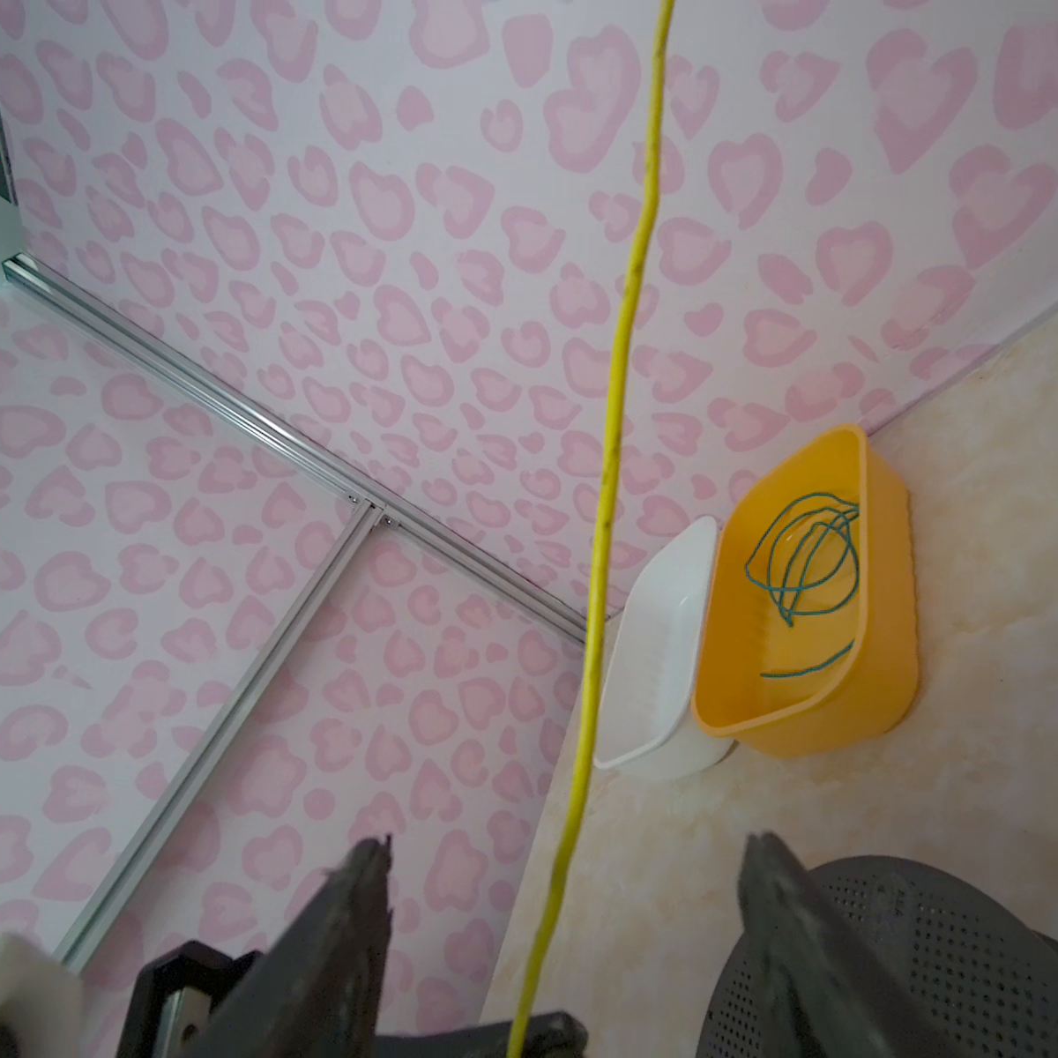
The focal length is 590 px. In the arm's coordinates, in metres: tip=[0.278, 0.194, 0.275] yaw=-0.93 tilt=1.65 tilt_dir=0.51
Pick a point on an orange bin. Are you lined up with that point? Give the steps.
Orange bin: pixel (820, 723)
Where the gripper would land, going straight down: right of the picture
Error right in the picture ≈ -0.029 m
Error up in the picture ≈ 0.241 m
Picture right, in the arm's axes = (cos(yaw), sin(yaw)) = (cos(-0.93), sin(-0.93)) = (0.598, -0.802)
Picture up, in the arm's axes = (-sin(yaw), cos(yaw)) = (0.802, 0.598)
Move = error right * picture right + error up * picture up = -0.029 * (0.598, -0.802) + 0.241 * (0.802, 0.598) = (0.176, 0.167) m
Goal = tip + move = (0.278, 0.194) + (0.176, 0.167) = (0.454, 0.361) m
Distance to move = sqrt(0.176^2 + 0.167^2) = 0.243 m
Lined up (within 0.02 m)? 0.243 >= 0.02, so no
